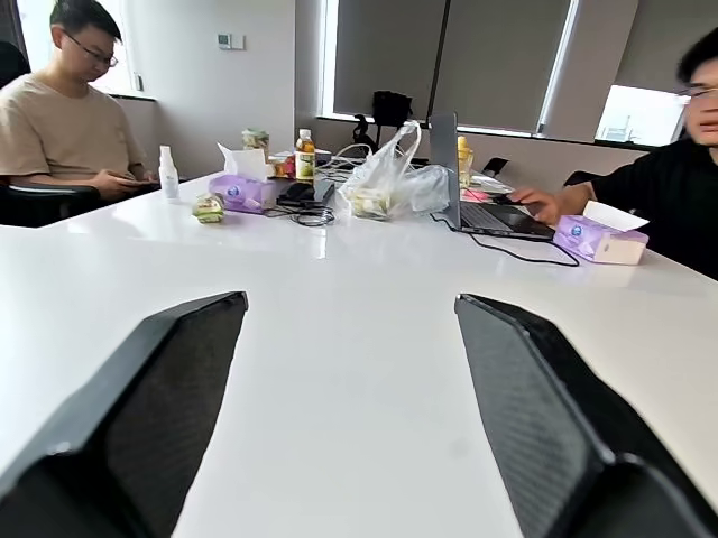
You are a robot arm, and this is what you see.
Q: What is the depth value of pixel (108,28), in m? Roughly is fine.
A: 0.98 m
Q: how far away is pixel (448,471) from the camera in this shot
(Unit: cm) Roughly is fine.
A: 22 cm
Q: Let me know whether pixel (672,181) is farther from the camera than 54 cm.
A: yes
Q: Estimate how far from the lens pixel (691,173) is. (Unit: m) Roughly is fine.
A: 0.82 m
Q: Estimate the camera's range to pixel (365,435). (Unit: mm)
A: 239 mm
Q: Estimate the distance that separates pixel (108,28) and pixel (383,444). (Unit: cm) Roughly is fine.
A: 138 cm
